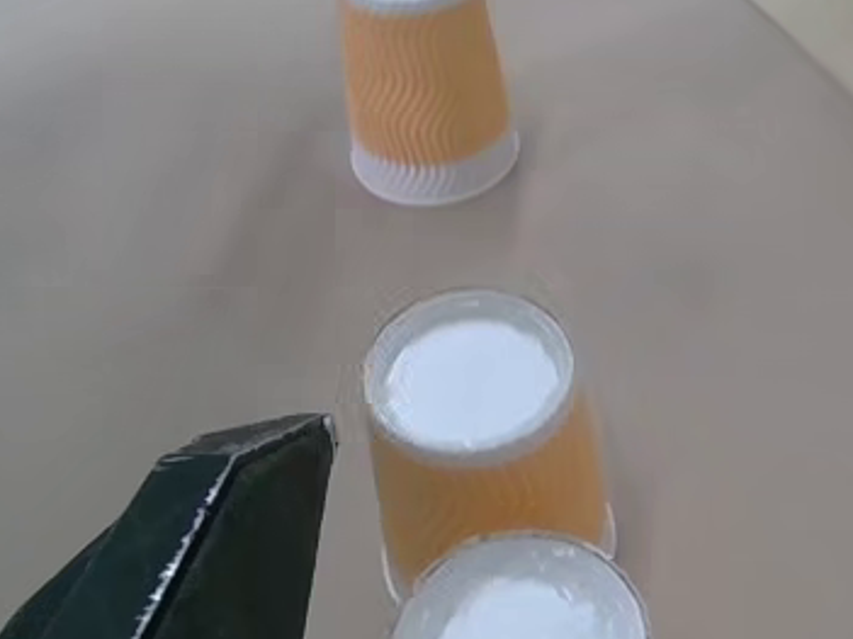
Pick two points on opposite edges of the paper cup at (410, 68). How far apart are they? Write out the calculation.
True span: about 5.7 cm
Edges: (346, 75), (496, 60)
Span in the image = sqrt((496 - 346)^2 + (75 - 60)^2) = 151 px
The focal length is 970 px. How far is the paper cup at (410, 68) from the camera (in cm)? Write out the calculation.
Distance from the camera = focal length * true span / span in the image = 970 * 5.7 / 151 = 36.6 cm
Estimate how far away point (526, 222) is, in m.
0.383
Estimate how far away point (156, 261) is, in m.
0.373
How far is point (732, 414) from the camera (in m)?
0.324
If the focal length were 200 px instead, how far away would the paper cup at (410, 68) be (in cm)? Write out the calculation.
Distance from the camera = focal length * true span / span in the image = 200 * 5.7 / 151 = 7.5 cm
